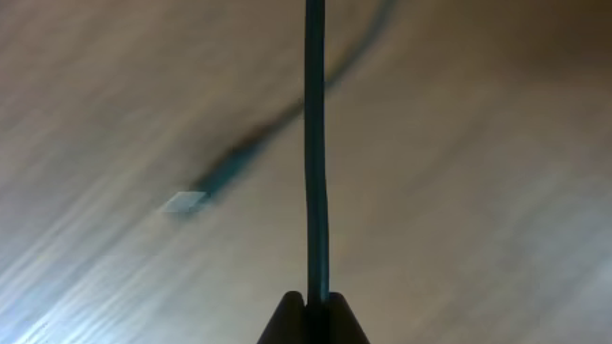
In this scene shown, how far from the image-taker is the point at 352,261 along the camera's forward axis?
21.7 centimetres

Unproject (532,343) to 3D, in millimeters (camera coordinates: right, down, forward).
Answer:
(113, 85, 220)

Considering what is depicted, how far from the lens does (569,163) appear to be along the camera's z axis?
208mm

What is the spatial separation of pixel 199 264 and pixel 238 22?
0.388ft

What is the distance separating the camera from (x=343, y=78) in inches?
8.13

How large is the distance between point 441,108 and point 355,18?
5.9 cm

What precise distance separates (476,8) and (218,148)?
13.9 cm

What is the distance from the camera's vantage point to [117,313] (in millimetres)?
223

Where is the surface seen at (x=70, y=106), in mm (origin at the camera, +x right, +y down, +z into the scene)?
(-113, -31, 211)

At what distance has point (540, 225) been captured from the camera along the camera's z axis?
0.212 meters

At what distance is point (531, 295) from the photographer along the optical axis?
0.711ft

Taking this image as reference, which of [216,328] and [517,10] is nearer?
[517,10]

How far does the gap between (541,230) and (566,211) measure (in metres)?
0.015

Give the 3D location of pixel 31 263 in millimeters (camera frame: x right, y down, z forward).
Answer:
(-135, 45, 221)

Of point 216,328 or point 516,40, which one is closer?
point 516,40

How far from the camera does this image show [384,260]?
0.217 meters

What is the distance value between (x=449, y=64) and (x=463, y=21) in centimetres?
2.1

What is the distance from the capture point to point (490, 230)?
0.213 meters

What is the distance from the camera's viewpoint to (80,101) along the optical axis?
8.30 inches

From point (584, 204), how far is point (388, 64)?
0.384 ft
